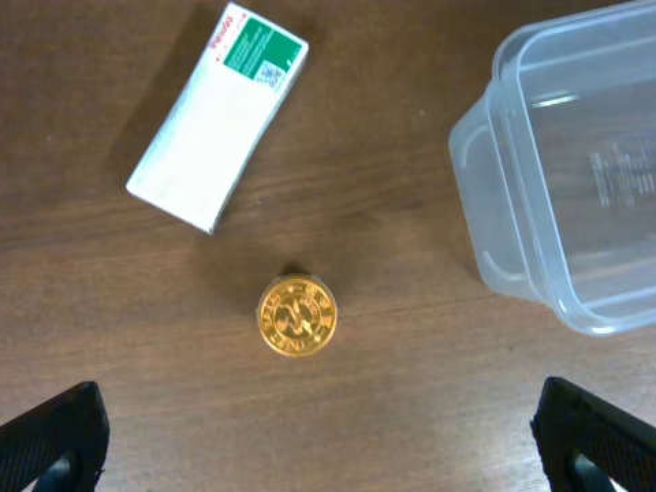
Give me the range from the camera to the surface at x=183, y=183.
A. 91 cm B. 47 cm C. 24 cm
C

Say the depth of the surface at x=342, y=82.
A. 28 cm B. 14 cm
A

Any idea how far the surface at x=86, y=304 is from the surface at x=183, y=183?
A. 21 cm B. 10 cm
B

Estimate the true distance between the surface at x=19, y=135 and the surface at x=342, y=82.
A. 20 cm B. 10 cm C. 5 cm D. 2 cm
A

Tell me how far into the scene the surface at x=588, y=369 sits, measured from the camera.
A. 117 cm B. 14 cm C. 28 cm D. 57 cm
C

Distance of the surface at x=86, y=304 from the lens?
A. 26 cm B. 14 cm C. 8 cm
A

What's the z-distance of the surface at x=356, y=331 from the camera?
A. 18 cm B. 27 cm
B

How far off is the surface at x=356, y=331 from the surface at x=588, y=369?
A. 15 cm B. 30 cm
A

